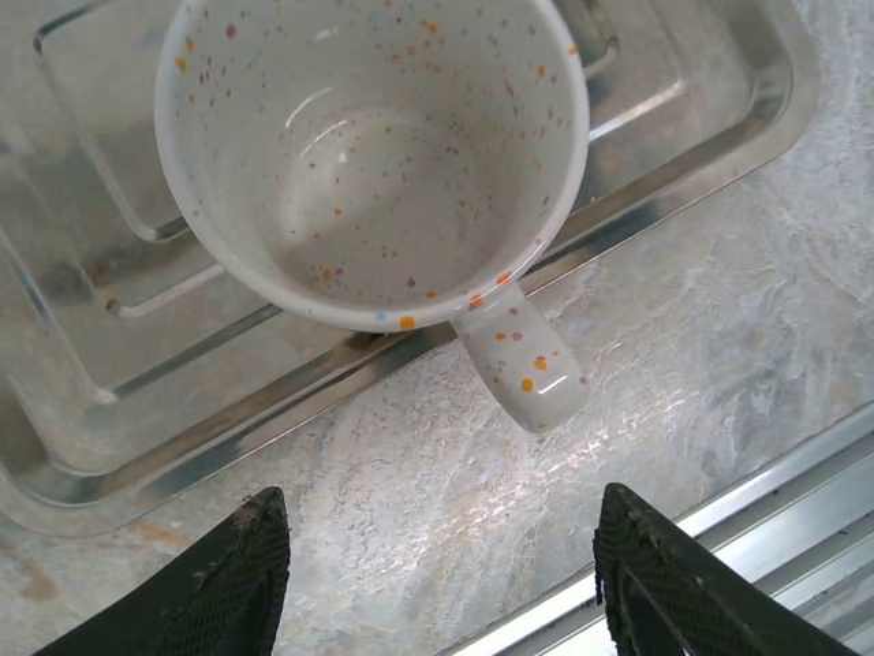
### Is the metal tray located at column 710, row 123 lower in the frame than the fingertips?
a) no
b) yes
a) no

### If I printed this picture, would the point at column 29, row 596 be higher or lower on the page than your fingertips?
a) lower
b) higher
a) lower

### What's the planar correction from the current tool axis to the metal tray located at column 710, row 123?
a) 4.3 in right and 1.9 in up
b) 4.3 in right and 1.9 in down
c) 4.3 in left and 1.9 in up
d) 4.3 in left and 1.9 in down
a) 4.3 in right and 1.9 in up

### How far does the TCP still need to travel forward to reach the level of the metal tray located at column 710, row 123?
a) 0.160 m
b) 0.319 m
a) 0.160 m

